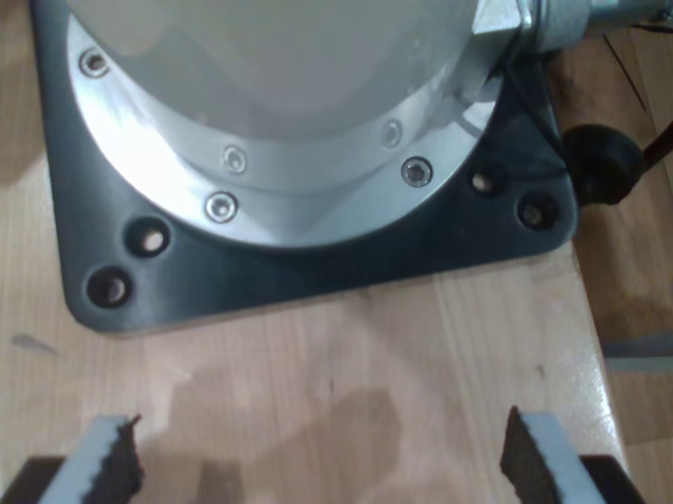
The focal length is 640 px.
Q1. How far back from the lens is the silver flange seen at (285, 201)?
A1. Around 174 mm.

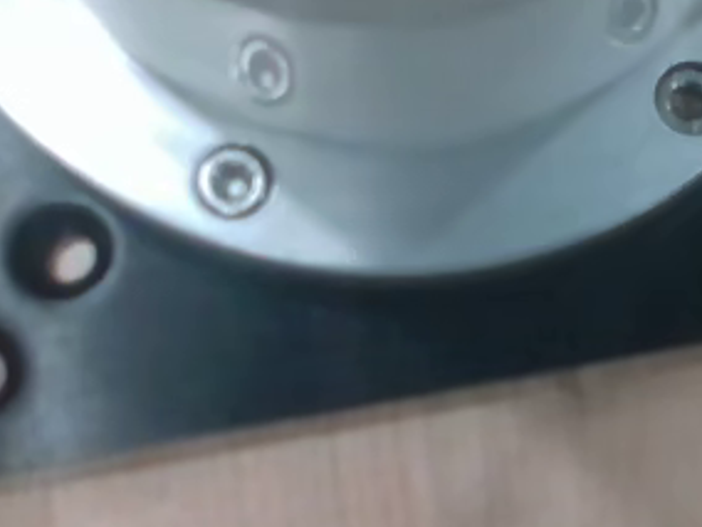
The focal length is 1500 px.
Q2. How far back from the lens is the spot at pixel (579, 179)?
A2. Around 173 mm.

